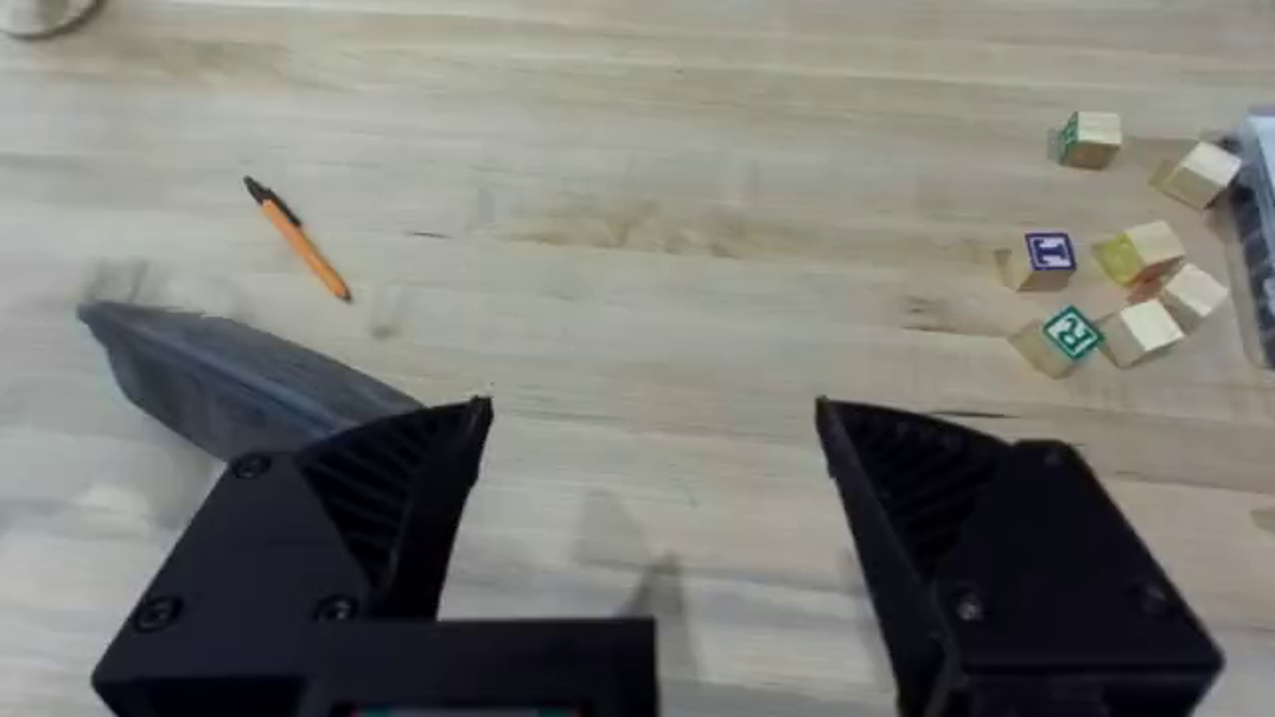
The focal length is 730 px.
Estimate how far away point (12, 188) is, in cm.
59.6
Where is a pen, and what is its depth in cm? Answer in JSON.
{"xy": [301, 239], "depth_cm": 54.8}
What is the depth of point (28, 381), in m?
0.521
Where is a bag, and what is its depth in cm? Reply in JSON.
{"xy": [222, 379], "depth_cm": 42.2}
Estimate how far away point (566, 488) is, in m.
0.468
